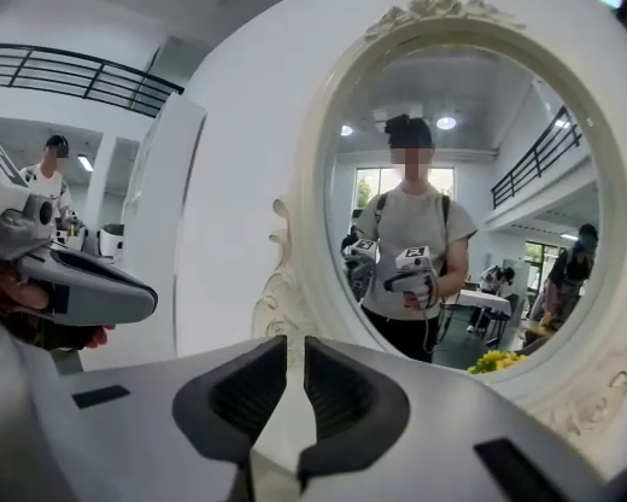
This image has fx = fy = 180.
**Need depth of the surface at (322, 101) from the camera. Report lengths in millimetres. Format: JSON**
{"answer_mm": 263}

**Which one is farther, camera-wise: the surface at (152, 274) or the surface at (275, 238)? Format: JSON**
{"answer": "surface at (152, 274)"}

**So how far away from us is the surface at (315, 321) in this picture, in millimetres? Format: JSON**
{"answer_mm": 264}

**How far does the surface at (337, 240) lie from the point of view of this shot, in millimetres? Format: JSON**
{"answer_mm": 288}

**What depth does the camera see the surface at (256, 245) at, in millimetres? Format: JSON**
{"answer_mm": 470}

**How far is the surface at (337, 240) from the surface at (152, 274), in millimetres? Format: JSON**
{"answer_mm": 1043}

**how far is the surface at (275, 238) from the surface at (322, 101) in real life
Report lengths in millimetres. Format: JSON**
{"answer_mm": 254}

